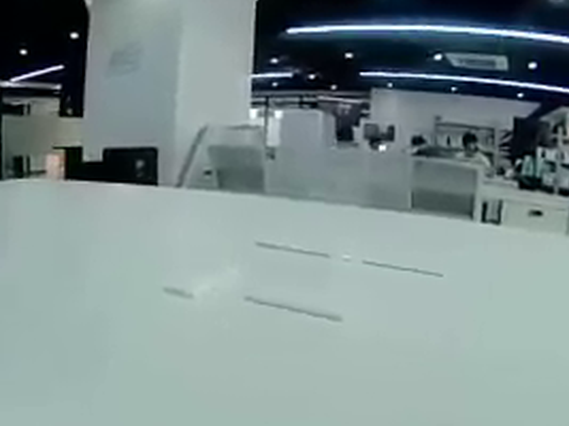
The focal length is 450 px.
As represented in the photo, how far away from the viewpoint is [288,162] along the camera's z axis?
1.520 m

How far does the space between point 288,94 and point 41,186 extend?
4288 millimetres

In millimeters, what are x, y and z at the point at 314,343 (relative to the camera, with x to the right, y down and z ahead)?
(25, 109, 362)

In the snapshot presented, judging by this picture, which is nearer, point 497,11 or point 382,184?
point 382,184

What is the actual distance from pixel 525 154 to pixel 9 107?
290.86 inches

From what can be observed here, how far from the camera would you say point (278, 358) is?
0.332m

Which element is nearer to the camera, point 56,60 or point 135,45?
point 135,45

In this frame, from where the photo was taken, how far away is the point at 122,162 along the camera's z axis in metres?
3.010

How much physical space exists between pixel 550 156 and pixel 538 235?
5276 millimetres

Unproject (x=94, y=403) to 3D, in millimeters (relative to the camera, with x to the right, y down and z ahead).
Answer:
(-118, 118, 245)

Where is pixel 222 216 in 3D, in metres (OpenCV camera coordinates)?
(-0.137, 0.007, 0.994)

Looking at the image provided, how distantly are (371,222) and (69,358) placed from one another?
0.828 m

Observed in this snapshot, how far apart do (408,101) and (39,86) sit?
5.118 metres

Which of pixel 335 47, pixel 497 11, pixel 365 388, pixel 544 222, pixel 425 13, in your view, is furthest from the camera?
pixel 335 47

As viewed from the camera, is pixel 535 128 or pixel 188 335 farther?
pixel 535 128

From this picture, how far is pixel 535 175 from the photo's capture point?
5.249m

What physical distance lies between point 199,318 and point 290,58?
17.377 ft

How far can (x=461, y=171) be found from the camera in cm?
220.5

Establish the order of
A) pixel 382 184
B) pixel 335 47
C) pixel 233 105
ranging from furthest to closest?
pixel 335 47, pixel 233 105, pixel 382 184

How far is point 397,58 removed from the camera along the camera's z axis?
5.225 m

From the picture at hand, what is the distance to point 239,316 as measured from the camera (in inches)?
16.26

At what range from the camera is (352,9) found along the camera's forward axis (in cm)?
490.6

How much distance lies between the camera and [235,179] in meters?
2.940
